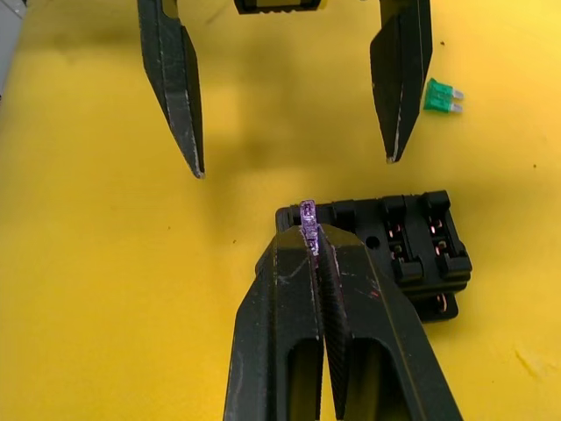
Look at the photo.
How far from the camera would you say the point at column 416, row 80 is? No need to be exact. 118 mm.
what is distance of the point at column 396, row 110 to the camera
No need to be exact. 124 mm.
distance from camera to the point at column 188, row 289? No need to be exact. 134 mm.
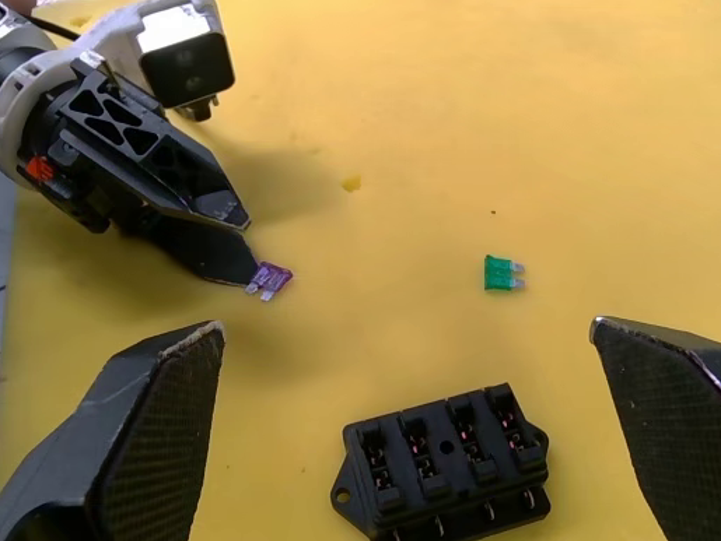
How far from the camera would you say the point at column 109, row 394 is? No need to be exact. 70 mm.
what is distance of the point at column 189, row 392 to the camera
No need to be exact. 85 mm.
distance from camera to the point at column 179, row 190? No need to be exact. 223 mm.
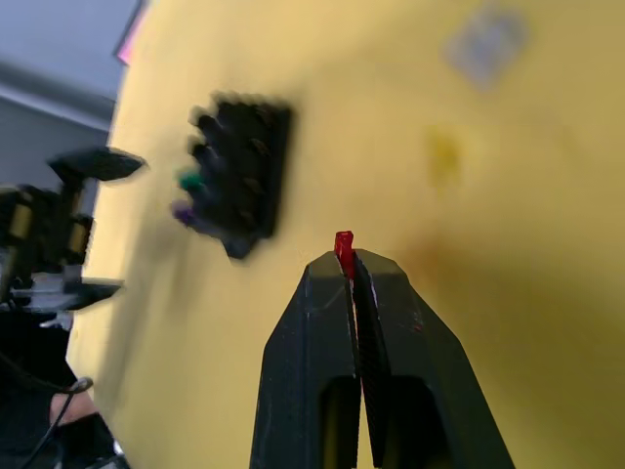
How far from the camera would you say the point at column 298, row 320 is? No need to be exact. 68 mm.
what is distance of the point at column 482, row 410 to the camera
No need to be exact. 58 mm.
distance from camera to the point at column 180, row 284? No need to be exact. 247 mm.
